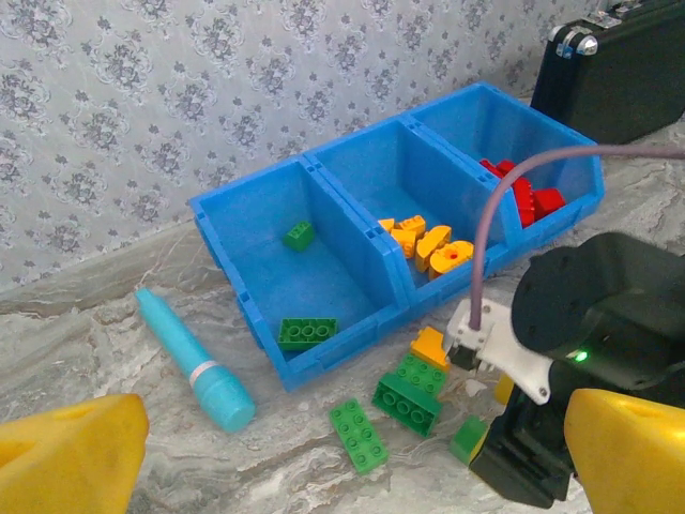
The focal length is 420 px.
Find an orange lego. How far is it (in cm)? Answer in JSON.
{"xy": [436, 238], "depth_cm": 53.0}
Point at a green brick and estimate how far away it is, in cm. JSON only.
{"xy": [367, 452], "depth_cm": 38.7}
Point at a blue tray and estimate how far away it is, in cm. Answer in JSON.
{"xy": [408, 166], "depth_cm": 59.8}
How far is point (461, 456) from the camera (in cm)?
38.4
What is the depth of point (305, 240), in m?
0.573
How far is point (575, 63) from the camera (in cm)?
48.4
